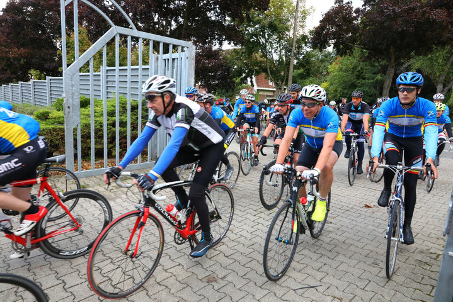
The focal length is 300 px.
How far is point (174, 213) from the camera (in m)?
3.16
